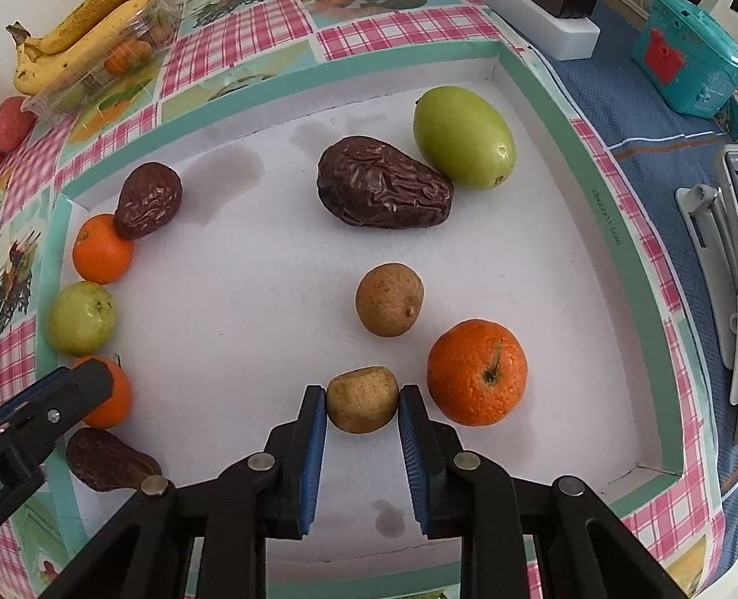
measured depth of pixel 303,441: 0.085 m.
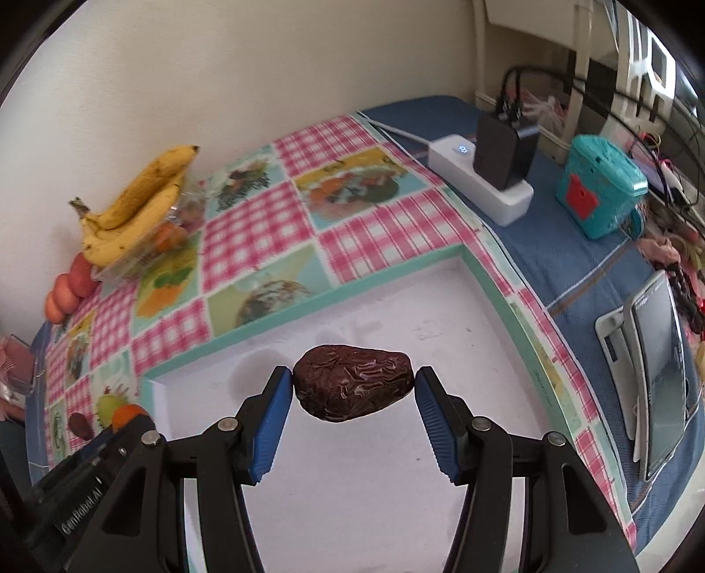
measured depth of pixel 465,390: 0.156 m.
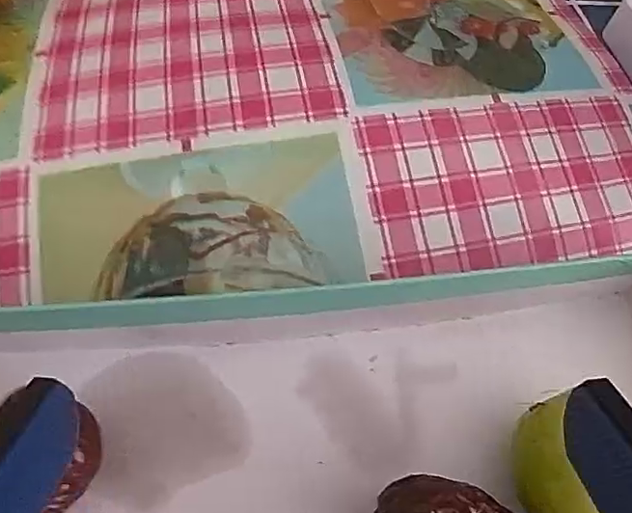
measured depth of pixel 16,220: 0.192 m.
